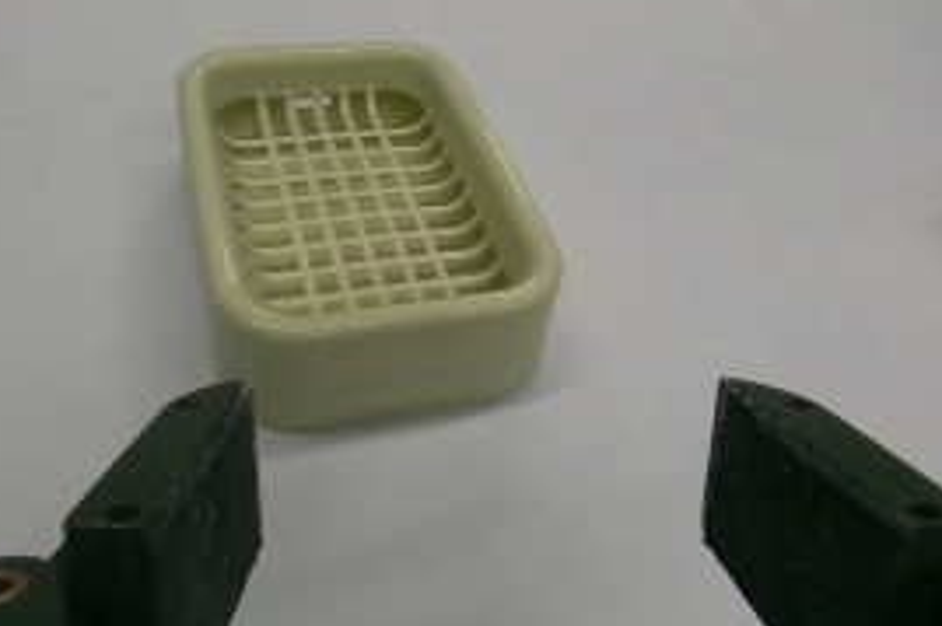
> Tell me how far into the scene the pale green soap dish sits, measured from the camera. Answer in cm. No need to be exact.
21
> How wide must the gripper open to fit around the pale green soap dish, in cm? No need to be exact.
8
